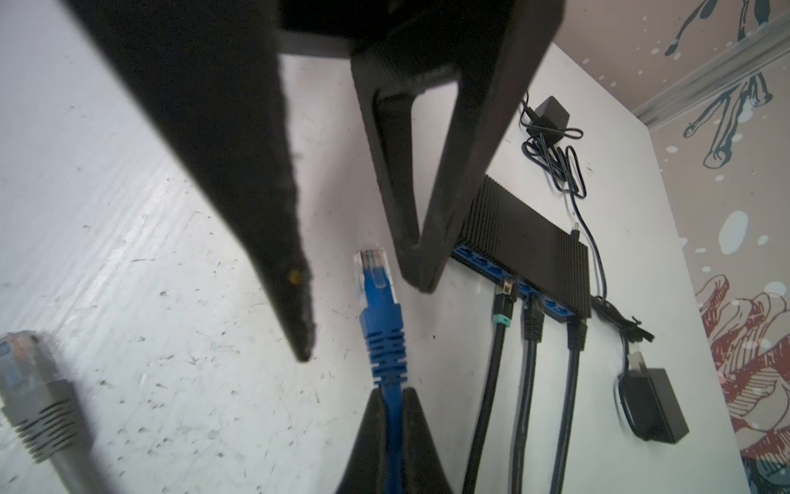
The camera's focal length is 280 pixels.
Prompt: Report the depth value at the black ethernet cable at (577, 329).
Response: Approx. 241 millimetres.

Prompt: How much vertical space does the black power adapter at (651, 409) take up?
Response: Approx. 26 millimetres.

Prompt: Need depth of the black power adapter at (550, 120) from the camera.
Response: Approx. 311 millimetres.

